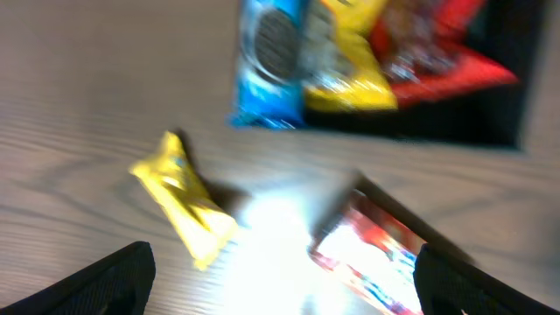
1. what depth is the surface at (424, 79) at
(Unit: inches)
8.3 in
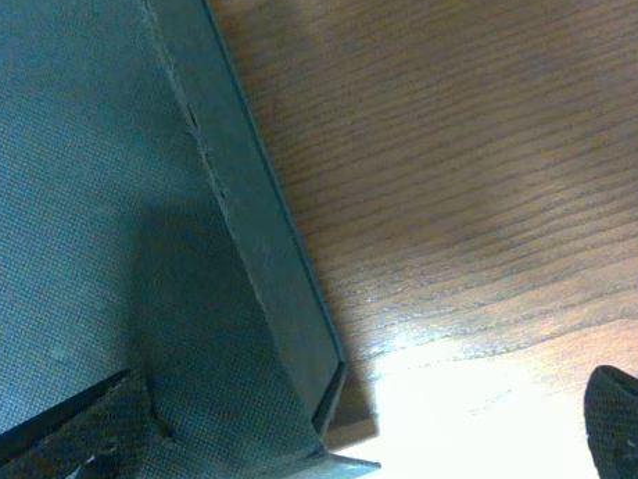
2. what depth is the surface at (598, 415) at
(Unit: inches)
3.3 in
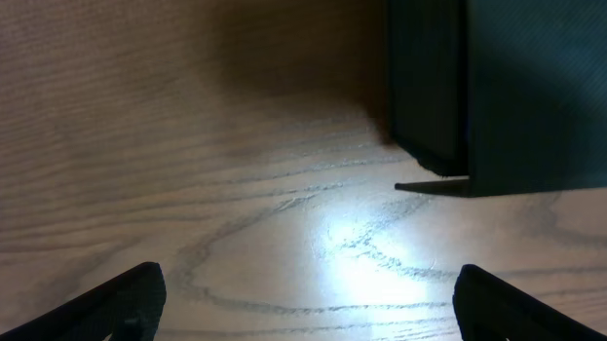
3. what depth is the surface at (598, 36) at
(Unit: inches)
2.7 in
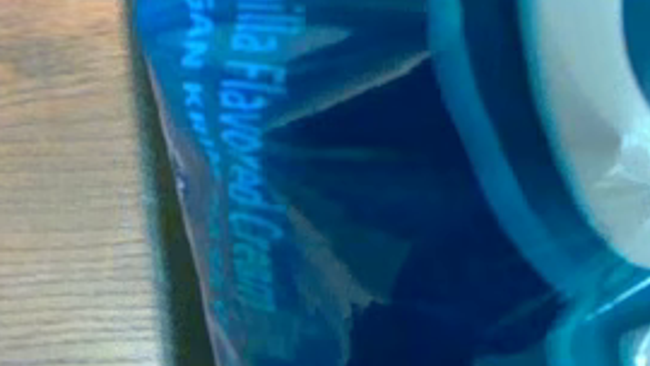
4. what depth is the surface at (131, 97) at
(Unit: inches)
8.4 in
